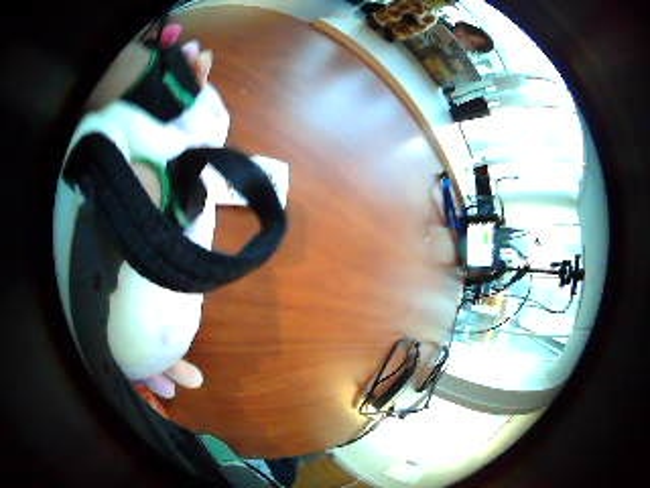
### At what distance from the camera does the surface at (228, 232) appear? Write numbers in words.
three inches

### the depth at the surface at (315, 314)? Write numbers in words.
four inches

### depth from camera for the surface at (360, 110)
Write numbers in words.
five inches

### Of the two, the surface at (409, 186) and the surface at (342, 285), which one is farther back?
the surface at (409, 186)

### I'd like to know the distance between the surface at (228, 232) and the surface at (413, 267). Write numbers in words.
eight inches

